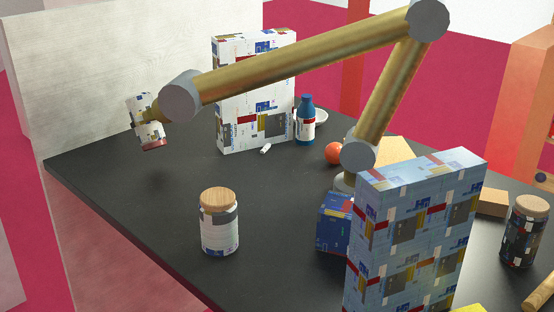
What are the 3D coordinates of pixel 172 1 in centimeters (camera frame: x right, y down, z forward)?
(-29.6, -43.5, 140.6)

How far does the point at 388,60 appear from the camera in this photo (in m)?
1.00

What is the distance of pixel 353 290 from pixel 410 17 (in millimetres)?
499

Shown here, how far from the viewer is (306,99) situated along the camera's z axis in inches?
52.06

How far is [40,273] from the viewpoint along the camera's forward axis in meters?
2.20

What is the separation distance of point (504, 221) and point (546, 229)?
0.271 ft

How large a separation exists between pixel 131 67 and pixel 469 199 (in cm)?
99.2

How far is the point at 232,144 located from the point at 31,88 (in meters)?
0.51

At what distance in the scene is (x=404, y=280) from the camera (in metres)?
0.77

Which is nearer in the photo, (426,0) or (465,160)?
(465,160)

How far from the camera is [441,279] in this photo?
817mm

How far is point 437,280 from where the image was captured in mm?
814

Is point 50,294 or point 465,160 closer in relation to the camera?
point 465,160

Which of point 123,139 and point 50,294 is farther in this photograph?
point 50,294

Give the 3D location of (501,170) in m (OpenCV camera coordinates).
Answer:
(1.060, 0.069, 2.357)

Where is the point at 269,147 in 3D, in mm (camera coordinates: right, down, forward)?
(-19, -23, 1361)

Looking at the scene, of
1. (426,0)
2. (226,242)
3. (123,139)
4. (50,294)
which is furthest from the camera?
(50,294)

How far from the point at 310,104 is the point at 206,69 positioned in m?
0.42

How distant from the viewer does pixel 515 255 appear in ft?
3.10

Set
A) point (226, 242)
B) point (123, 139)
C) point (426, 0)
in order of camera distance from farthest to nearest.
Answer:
point (123, 139), point (226, 242), point (426, 0)

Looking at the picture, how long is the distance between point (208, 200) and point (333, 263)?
0.891 ft

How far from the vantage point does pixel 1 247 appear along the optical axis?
1898 mm

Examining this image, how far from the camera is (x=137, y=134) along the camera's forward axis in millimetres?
1234
